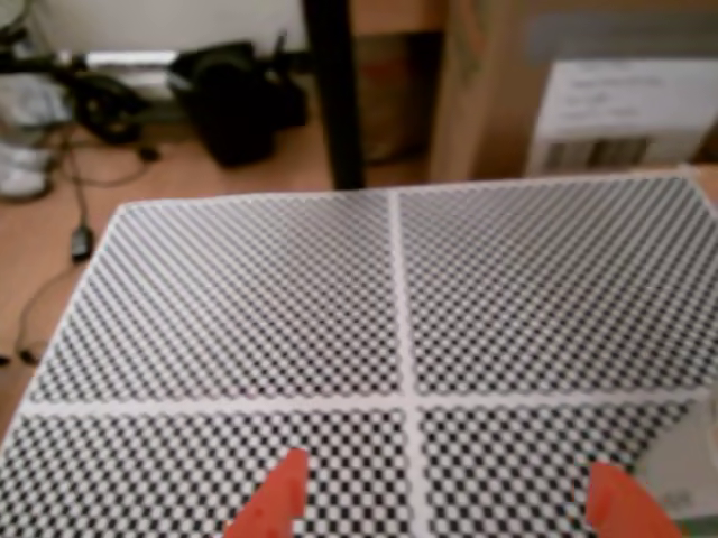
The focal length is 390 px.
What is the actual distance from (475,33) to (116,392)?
0.546 m

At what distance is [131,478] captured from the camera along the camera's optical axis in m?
0.241

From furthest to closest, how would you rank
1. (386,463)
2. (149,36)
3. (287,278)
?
(149,36), (287,278), (386,463)

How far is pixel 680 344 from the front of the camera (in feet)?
0.889

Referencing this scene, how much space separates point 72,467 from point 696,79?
67.9cm

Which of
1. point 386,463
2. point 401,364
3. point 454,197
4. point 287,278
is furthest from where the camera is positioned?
point 454,197

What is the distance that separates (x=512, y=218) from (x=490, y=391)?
16.1 cm

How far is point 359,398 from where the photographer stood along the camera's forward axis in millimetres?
262

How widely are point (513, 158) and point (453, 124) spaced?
0.149m

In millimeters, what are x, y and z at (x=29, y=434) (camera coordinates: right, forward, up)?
(-220, 258, -108)

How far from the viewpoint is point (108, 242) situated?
35.2 centimetres

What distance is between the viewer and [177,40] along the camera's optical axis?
1.004 meters

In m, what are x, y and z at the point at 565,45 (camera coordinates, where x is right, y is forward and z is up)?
(0.212, 0.395, 0.233)

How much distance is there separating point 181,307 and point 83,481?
128 mm

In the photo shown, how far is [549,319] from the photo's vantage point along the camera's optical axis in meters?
0.288

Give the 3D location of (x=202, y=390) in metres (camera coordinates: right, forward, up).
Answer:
(-0.107, 0.271, -0.081)

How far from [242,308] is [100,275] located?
0.437 feet

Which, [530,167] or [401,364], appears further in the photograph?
[530,167]

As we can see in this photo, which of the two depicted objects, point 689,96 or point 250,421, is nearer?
point 250,421

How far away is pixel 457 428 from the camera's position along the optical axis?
24.8 centimetres

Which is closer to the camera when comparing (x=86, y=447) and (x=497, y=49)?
(x=86, y=447)

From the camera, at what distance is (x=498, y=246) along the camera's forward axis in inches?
12.91

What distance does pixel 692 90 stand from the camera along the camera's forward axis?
0.433 m
